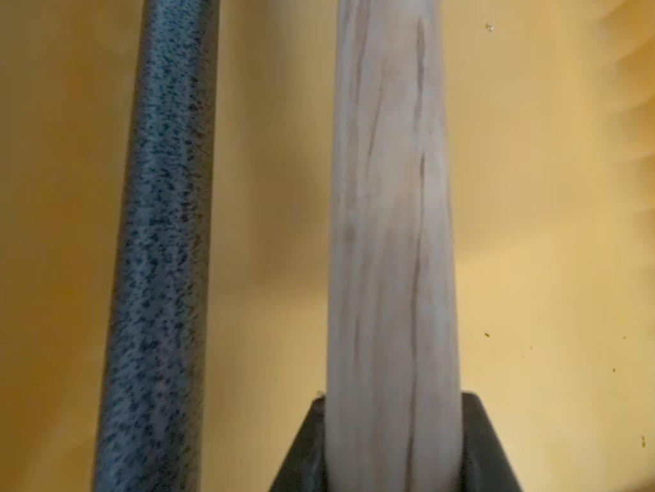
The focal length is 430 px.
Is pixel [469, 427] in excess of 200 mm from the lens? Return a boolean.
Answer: False
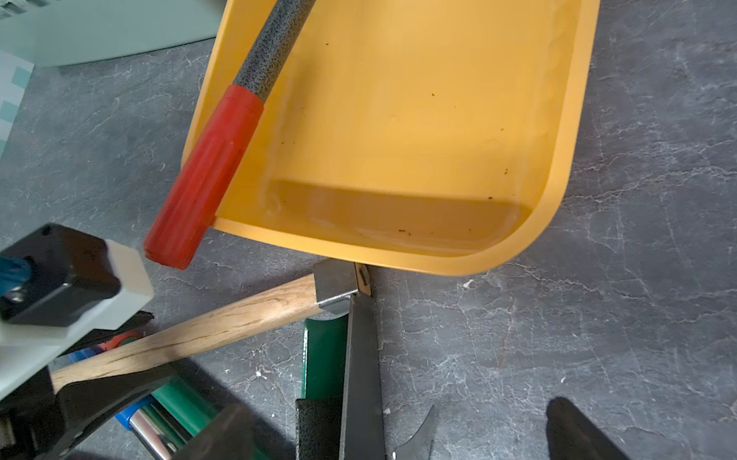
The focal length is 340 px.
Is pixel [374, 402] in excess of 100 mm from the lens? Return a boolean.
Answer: True
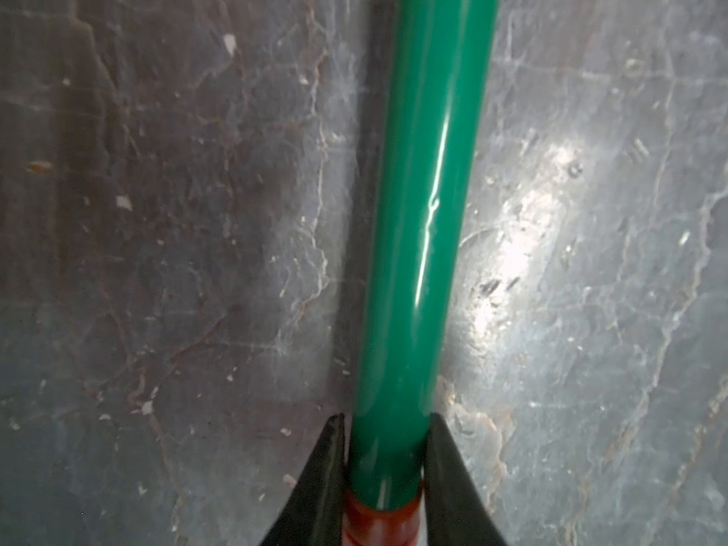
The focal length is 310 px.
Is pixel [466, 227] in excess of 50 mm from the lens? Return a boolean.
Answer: True
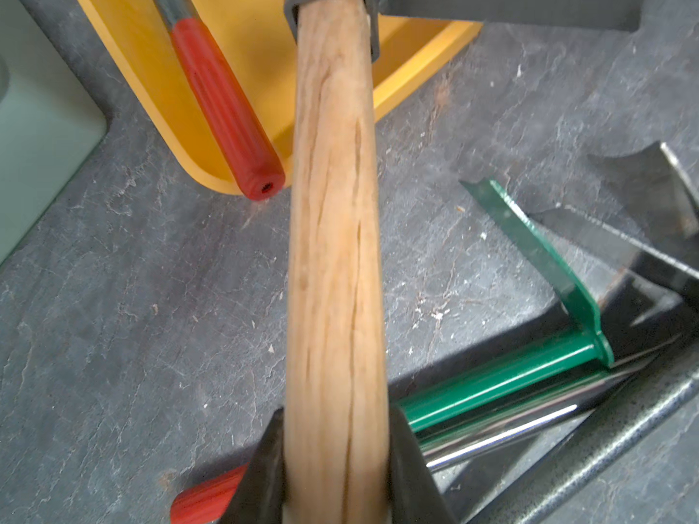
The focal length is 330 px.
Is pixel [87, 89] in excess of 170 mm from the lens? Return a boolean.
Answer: True
